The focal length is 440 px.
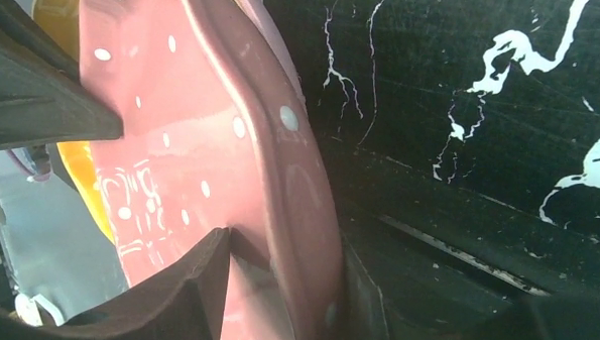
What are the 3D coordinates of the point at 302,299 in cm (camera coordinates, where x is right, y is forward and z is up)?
(0.0, 11.3, -3.4)

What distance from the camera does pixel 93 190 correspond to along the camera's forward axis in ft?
0.880

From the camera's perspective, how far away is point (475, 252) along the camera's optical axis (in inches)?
6.61

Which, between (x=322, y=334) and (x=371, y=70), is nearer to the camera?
(x=322, y=334)

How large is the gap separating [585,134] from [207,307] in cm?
11.9

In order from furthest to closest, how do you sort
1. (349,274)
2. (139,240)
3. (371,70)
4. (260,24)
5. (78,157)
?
(78,157) → (139,240) → (371,70) → (260,24) → (349,274)

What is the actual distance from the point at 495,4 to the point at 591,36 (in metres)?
0.028

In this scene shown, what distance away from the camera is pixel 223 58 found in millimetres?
118

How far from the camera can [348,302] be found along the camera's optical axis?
118mm

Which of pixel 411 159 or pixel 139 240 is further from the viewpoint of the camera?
pixel 139 240

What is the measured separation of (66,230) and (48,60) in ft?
1.153

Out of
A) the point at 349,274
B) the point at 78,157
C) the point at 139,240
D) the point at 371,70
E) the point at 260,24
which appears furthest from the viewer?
the point at 78,157

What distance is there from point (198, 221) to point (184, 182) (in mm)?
18

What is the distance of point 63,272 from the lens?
58.5 centimetres

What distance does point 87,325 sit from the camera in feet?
0.220

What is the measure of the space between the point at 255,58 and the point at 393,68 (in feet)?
0.206

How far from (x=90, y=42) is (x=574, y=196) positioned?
0.200 meters

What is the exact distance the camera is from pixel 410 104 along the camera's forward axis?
16.5 centimetres

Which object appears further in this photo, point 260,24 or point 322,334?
point 260,24

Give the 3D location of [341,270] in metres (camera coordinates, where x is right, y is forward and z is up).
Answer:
(0.012, 0.126, -0.029)

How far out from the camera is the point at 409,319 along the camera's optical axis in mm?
68

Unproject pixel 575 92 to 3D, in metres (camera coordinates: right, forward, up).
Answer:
(0.080, 0.129, 0.023)

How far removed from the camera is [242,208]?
0.152m
